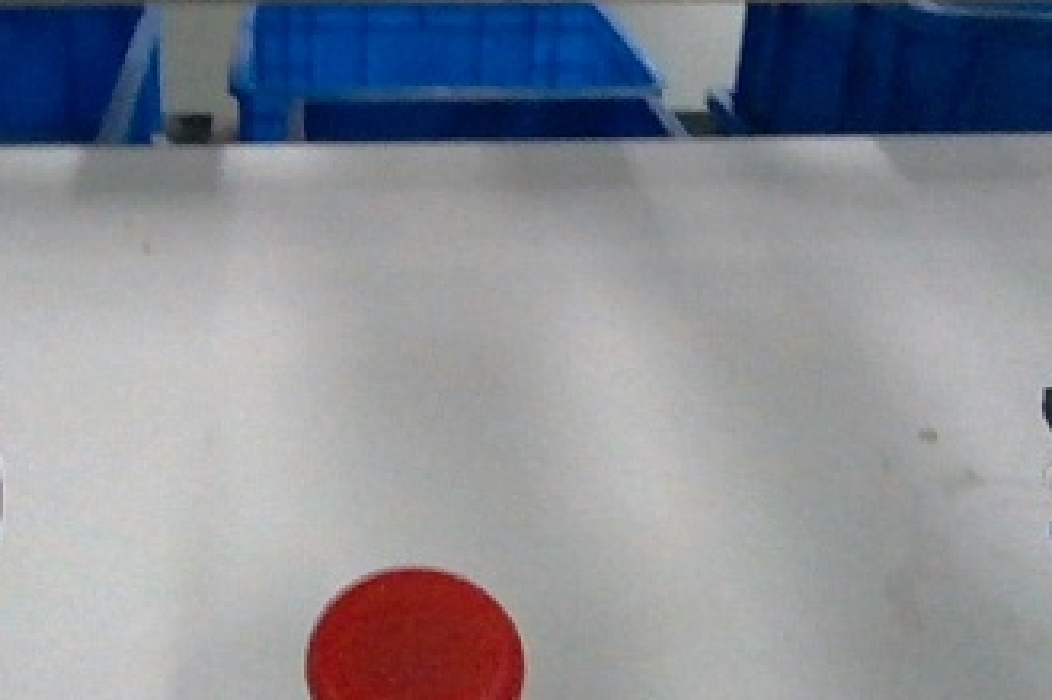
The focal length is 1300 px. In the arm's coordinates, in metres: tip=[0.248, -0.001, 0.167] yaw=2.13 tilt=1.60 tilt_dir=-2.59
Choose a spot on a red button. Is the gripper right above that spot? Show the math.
Red button: pixel (414, 685)
Going straight down, the gripper lands: below the image
Offset right in the image ≈ -0.004 m
Offset up in the image ≈ 0.075 m
Image right, in the arm's axes = (cos(yaw), sin(yaw)) = (cos(2.13), sin(2.13)) = (-0.531, 0.848)
Image up, in the arm's axes = (-sin(yaw), cos(yaw)) = (-0.848, -0.531)
Move = offset right · image right + offset up · image up = -0.004 · (-0.531, 0.848) + 0.075 · (-0.848, -0.531) = (-0.061, -0.043) m
Goal = tip + move = (0.248, -0.001) + (-0.061, -0.043) = (0.187, -0.044) m
Length of the move = √((-0.061)² + (-0.043)²) = 0.075 m
Lined up (within 0.02 m)? 0.075 ≥ 0.02, so no
